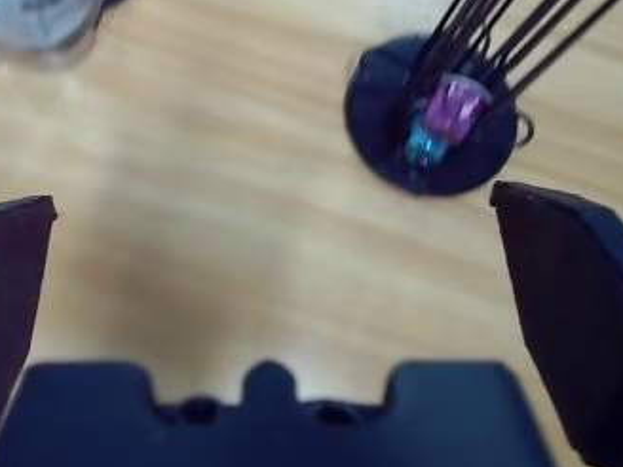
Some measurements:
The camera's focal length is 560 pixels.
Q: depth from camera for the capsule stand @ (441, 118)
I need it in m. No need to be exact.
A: I'd estimate 0.30 m.
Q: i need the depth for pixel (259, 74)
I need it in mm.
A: It's about 358 mm away.
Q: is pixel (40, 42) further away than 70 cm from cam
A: No
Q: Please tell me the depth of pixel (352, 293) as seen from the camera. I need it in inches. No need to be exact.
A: 13 in or so.
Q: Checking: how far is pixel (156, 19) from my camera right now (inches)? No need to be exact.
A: Looks like 14 in.
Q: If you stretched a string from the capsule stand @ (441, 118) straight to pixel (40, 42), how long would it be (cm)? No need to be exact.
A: roughly 23 cm
